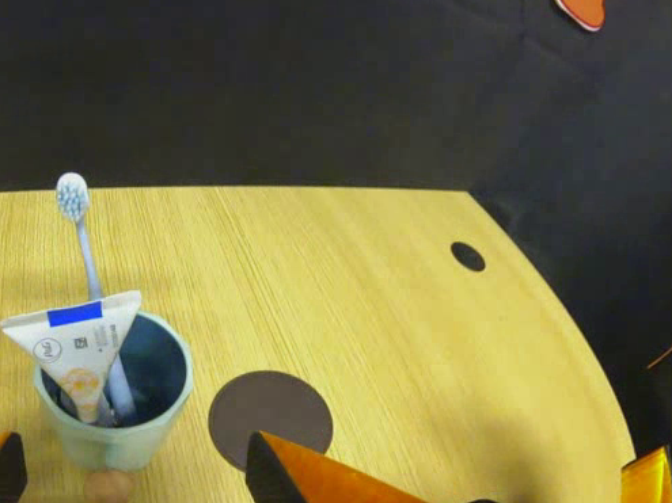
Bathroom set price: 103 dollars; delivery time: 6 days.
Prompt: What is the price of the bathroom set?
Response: 103 dollars

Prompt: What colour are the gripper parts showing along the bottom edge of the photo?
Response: orange and black

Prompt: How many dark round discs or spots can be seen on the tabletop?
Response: two

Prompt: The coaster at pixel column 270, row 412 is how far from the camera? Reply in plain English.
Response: In camera coordinates, the coaster at pixel column 270, row 412 has a depth of 31 centimetres.

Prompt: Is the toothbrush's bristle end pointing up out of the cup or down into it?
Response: up out of the cup

